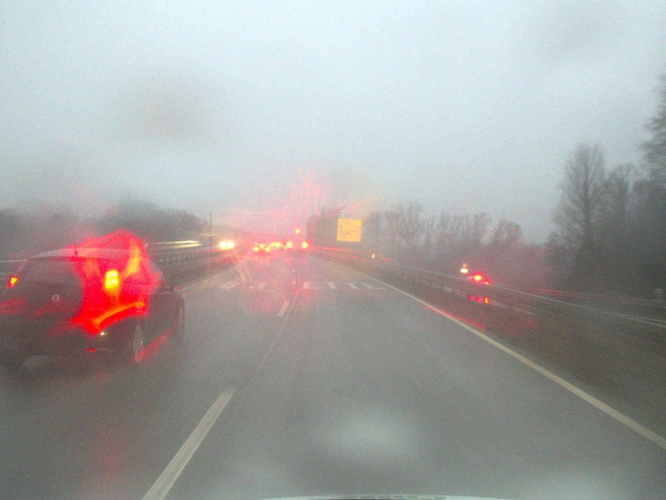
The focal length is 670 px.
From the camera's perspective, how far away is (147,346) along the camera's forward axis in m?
8.80

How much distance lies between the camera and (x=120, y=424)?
19.2ft

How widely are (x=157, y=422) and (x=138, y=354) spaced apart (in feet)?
10.3

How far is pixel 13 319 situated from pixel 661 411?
6.26 meters

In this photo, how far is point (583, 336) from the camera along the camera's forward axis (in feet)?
34.0

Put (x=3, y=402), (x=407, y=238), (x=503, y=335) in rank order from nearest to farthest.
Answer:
1. (x=3, y=402)
2. (x=503, y=335)
3. (x=407, y=238)

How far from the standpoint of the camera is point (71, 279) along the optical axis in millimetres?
7066

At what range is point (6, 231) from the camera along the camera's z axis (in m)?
6.53

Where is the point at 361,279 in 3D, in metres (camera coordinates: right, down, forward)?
(2.96, 2.92, 69.35)

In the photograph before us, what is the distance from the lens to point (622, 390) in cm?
710

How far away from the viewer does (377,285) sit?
69.3 meters

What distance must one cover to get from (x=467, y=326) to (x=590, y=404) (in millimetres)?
6392

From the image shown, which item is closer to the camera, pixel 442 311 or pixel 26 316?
pixel 26 316

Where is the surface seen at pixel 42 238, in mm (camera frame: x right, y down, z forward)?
(-2906, -110, 6838)

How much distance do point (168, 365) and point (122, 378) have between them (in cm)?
102

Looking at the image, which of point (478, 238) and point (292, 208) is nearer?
point (292, 208)

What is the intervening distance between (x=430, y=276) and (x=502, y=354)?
66.1m

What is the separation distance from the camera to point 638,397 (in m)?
6.81

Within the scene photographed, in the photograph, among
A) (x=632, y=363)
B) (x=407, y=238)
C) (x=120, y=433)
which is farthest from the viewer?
(x=407, y=238)

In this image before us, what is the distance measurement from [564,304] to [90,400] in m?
6.71

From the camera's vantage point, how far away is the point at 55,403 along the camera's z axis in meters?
6.65

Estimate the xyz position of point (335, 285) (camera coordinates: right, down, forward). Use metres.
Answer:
(0.23, 3.44, 69.40)

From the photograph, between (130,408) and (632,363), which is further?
(632,363)
